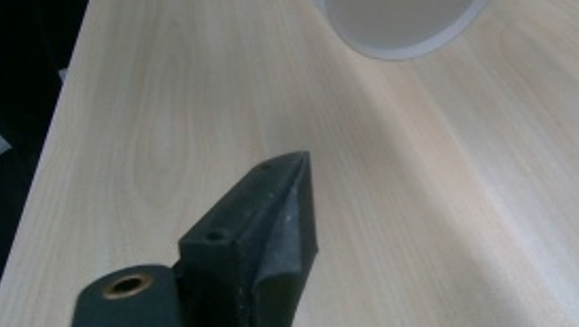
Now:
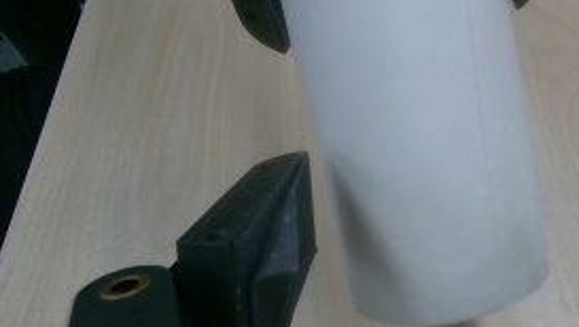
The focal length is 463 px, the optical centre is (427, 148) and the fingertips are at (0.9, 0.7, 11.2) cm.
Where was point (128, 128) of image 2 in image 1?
[119, 129]
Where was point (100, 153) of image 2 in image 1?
[97, 154]
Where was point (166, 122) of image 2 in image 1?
[153, 125]
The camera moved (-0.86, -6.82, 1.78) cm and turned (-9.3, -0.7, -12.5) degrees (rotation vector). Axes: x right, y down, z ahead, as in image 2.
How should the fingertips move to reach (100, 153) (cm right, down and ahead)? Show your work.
Match in image 1: (97, 154)
Lens distortion: small
With the camera's turn undone = (97, 154) rotated by (9.3, 0.7, 12.5) degrees = (113, 7)
Shift in y = 7 - 153 = -146 px
Pixels from centre = 7 - 148 = -141 px
Depth = (focal length × move down - pixels from centre × move ahead) / shift = (463 × (-6.82) - (-141) × 1.78) / (-146) = (-3157.66 - (-250.98)) / (-146) = -2906.68 / (-146) = 19.9 cm
Right of the camera = (x - centre x) × depth / focal length = (100 - 427) × 19.9 / 463 = -14.1 cm
Down from the camera = (y - centre y) × depth / focal length = (153 - 148) × 19.9 / 463 = 0.2 cm
From the fingertips = (right, down, depth) - fingertips = (-14.1, 0.2, 19.9) - (0.9, 0.7, 11.2) = (-15.0, -0.5, 8.7) cm
Between the fingers? no
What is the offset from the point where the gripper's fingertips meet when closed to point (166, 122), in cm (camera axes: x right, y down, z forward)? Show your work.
Match in image 1: (153, 125)
Lens distortion: small
With the camera's turn undone = (153, 125) rotated by (9.3, 0.7, 12.5) degrees = (172, -11)
Shift in y = -11 - 122 = -133 px
Pixels from centre = -11 - 148 = -159 px
Depth = (focal length × move down - pixels from centre × move ahead) / shift = (463 × (-6.82) - (-159) × 1.78) / (-133) = (-3157.66 - (-283.02)) / (-133) = -2874.64 / (-133) = 21.6 cm
Right of the camera = (x - centre x) × depth / focal length = (166 - 427) × 21.6 / 463 = -12.2 cm
Down from the camera = (y - centre y) × depth / focal length = (122 - 148) × 21.6 / 463 = -1.2 cm
From the fingertips = (right, down, depth) - fingertips = (-12.2, -1.2, 21.6) - (0.9, 0.7, 11.2) = (-13.1, -1.9, 10.4) cm
Between the fingers? no
